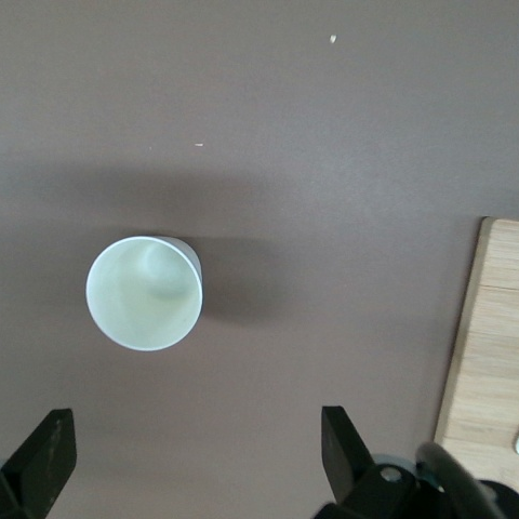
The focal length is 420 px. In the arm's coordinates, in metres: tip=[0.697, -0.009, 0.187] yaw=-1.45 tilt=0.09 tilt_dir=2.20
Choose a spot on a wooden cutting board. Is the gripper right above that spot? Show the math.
Wooden cutting board: pixel (507, 351)
Spot straight below the gripper: (228, 296)
Gap right in the image ≈ 0.222 m
Gap up in the image ≈ -0.041 m
Image right, in the arm's axes = (cos(yaw), sin(yaw)) = (cos(-1.45), sin(-1.45)) = (0.121, -0.993)
Image up, in the arm's axes = (-sin(yaw), cos(yaw)) = (0.993, 0.121)
Move = gap right × image right + gap up × image up = 0.222 × (0.121, -0.993) + (-0.041) × (0.993, 0.121) = (-0.014, -0.225) m
Goal = tip + move = (0.697, -0.009) + (-0.014, -0.225) = (0.683, -0.234) m
Length of the move = √((-0.014)² + (-0.225)²) = 0.225 m
Lined up (within 0.02 m)? 0.225 ≥ 0.02, so no
